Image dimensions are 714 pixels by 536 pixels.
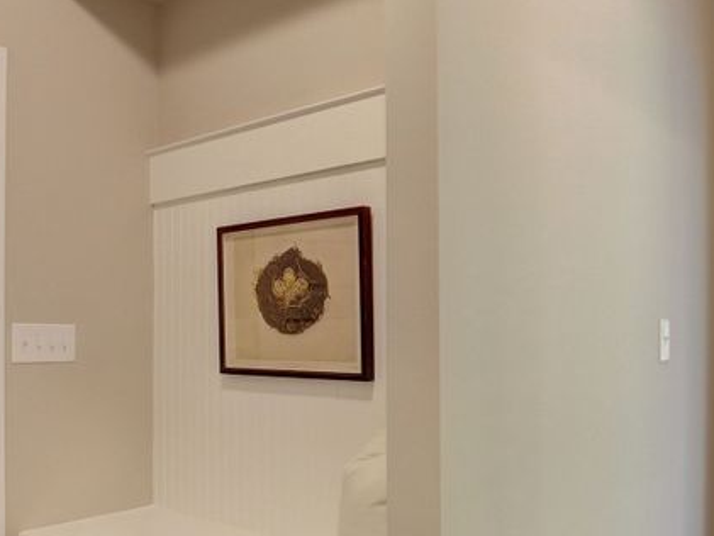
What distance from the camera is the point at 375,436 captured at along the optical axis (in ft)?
6.50

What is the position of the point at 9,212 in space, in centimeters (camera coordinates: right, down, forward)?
(-110, -17, 239)

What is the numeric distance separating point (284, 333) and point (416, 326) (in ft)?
3.49

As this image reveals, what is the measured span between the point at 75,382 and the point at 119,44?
1.22 meters

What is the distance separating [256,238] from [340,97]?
522mm

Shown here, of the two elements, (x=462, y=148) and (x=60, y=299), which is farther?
(x=60, y=299)

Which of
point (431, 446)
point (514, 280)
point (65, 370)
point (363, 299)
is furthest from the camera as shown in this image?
point (65, 370)

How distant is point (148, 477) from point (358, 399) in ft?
3.43

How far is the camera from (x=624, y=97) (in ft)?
6.65

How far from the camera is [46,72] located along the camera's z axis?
2541mm

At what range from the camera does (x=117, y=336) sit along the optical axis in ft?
8.76

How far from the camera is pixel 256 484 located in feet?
7.83

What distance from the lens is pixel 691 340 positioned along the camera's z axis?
2397 mm

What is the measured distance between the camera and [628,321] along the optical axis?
1993 mm

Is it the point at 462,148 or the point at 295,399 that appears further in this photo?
the point at 295,399

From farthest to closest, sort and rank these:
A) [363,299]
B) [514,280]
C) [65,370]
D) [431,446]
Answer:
[65,370] → [363,299] → [514,280] → [431,446]

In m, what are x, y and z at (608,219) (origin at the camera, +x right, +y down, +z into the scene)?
(0.64, -0.12, 1.92)

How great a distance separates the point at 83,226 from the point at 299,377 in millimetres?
953

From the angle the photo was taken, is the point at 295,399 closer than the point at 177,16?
Yes

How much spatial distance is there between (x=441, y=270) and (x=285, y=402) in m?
1.17

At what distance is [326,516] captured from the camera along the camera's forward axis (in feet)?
7.23

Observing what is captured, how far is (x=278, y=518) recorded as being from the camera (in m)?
2.31

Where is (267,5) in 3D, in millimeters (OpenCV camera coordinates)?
(-300, -865, 2577)
